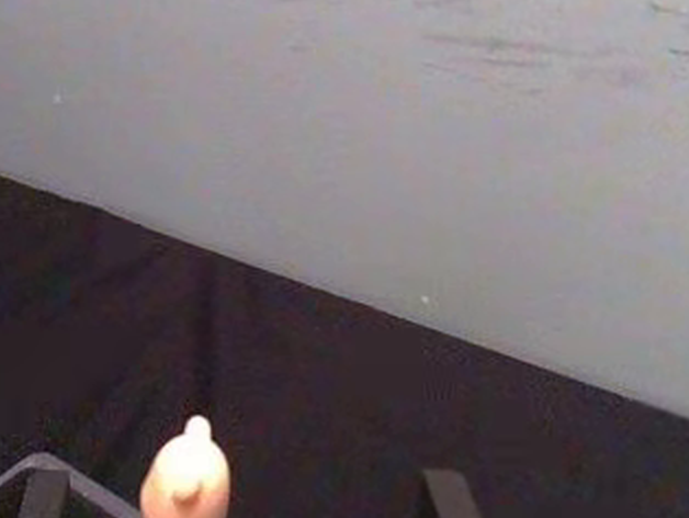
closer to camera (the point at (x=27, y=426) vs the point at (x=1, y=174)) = the point at (x=27, y=426)
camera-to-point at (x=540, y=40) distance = 39.6 centimeters
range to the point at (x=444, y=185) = 45.3 centimeters
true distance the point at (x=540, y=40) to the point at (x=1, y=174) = 43.8 centimeters
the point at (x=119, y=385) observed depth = 42.8 centimeters
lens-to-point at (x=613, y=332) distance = 44.1 centimeters
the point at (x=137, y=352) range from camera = 45.2 centimeters
